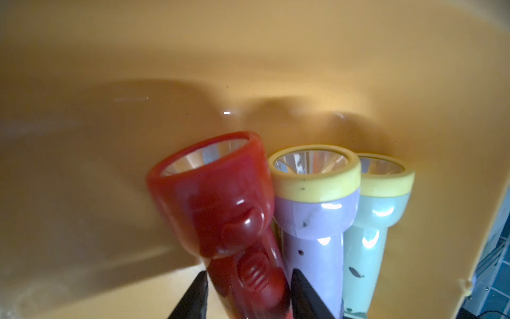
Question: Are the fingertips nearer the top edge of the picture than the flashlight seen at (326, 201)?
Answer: No.

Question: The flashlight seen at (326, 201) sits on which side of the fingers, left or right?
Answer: Right.

